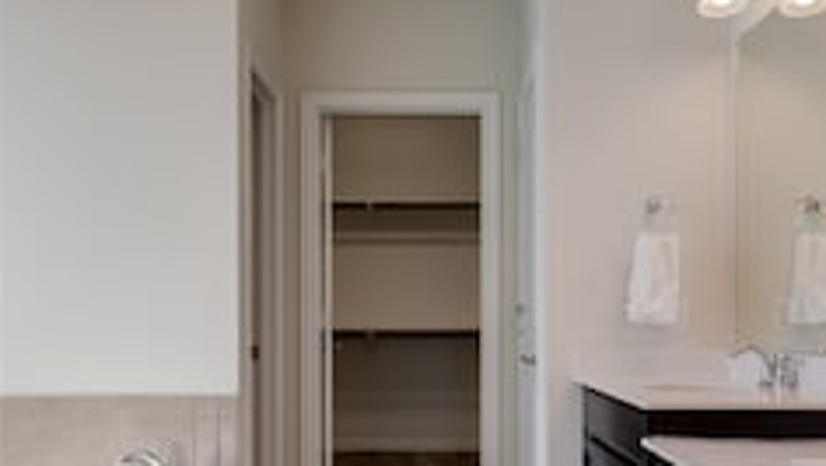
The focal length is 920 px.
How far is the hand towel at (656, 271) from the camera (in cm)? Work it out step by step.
Opposite edges: (653, 228), (653, 326)
Real span ≈ 34.4 cm
Span in pixels = 326 - 228 = 98 px
Distance = focal length * real span / span in pixels = 920 * 34.4 / 98 = 322.9 cm
